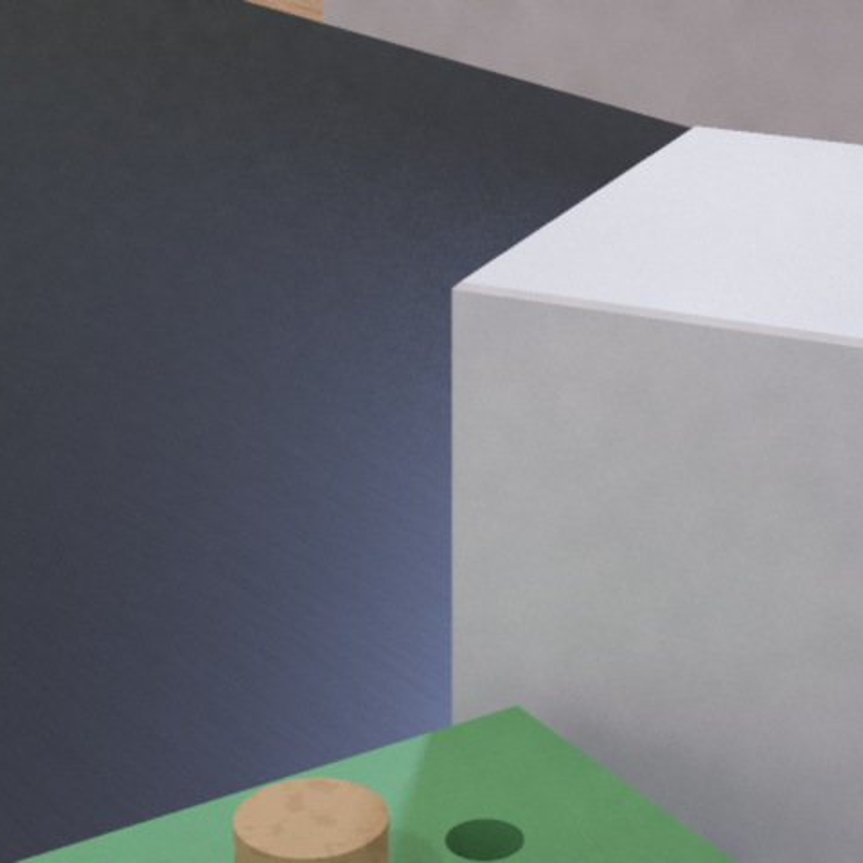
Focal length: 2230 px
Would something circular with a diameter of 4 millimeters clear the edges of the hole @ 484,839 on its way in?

yes

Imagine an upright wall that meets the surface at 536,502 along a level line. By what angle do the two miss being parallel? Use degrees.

0°

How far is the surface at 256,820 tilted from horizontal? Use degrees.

0°

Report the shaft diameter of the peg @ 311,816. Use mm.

15 millimeters

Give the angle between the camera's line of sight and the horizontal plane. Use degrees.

21°

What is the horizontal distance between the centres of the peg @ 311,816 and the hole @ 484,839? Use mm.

21 millimeters

